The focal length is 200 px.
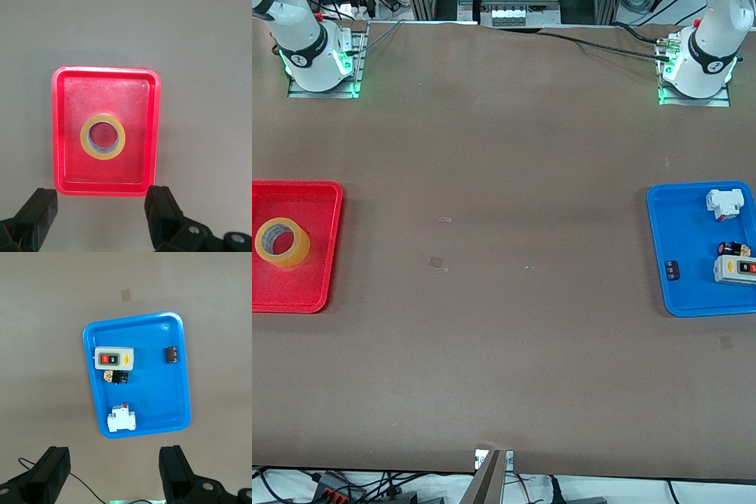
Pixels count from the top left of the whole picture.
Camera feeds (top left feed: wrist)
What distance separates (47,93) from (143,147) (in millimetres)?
291

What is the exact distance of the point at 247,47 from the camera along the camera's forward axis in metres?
0.523

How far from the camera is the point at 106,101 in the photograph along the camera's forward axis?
524 millimetres

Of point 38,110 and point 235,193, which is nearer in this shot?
point 38,110

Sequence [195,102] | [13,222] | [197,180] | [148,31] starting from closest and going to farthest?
[13,222], [148,31], [195,102], [197,180]

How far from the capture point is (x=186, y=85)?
0.530 metres

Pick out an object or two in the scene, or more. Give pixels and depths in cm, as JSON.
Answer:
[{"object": "red tray", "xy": [72, 94], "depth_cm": 51.6}]

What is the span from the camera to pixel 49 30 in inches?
19.22

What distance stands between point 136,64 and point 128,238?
1.610 ft

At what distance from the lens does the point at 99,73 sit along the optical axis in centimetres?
49.7

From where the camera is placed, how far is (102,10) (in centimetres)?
48.9

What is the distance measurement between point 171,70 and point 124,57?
12.3cm

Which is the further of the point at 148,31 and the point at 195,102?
the point at 195,102

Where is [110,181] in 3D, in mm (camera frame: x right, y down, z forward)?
(-42, 155, 560)

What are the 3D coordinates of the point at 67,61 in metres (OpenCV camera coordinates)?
(-0.147, -0.162, 0.503)

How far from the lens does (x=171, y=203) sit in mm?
159

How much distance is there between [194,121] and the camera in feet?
1.795

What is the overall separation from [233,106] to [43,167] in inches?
21.07
